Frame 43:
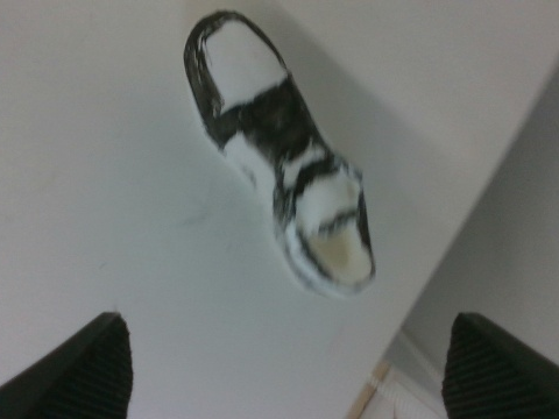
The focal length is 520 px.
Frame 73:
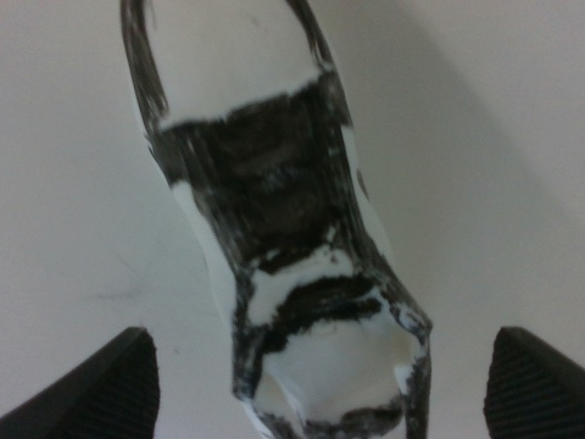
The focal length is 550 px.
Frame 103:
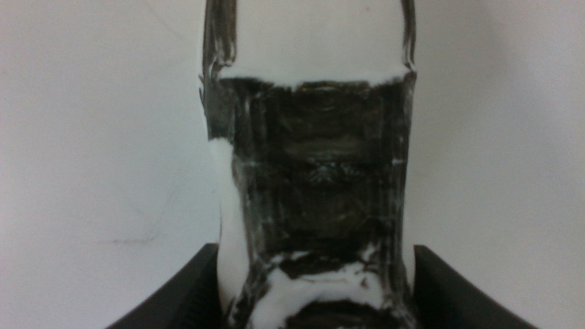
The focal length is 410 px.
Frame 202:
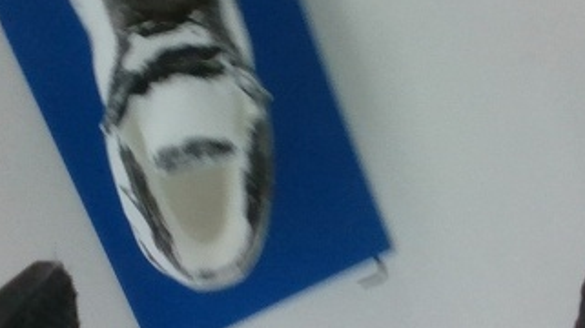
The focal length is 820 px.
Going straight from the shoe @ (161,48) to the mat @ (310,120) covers 4 in.
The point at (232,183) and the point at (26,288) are 4 in apart.
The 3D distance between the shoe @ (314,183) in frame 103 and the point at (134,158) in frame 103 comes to 3 in.
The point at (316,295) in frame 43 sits 13 in from the camera.
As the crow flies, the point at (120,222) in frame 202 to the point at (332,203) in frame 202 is 3 in.
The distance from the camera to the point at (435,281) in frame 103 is 4 in.
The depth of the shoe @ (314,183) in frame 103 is 3 in.
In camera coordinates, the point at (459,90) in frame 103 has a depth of 5 in.
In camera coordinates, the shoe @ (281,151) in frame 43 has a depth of 10 in.
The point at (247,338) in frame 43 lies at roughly 12 in from the camera.
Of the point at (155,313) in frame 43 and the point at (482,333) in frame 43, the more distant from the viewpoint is the point at (155,313) in frame 43.
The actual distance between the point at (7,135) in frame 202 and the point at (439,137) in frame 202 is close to 6 in.
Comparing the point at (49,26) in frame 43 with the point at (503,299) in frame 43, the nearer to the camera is the point at (49,26) in frame 43.
